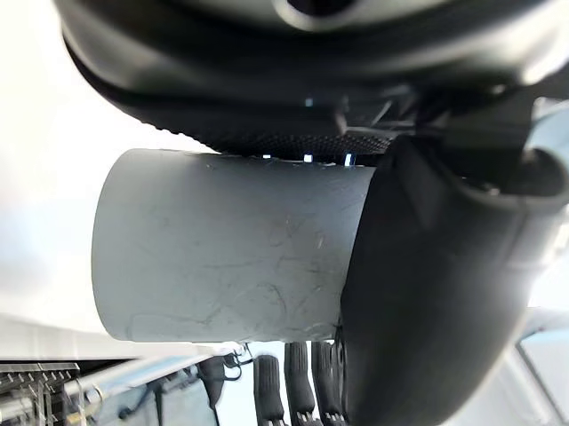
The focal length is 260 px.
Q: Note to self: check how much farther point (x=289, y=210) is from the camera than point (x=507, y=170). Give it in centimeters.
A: 3.5 cm.
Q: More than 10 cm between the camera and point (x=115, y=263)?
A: No.
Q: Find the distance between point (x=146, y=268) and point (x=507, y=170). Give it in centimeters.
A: 8.4 cm.
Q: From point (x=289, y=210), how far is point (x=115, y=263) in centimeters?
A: 5.0 cm.
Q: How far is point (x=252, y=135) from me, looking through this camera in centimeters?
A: 6.5 cm.
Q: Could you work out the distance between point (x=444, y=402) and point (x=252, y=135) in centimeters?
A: 7.3 cm.
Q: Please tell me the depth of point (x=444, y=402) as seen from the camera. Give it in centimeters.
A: 5.5 cm.
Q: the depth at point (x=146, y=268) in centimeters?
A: 7.3 cm.
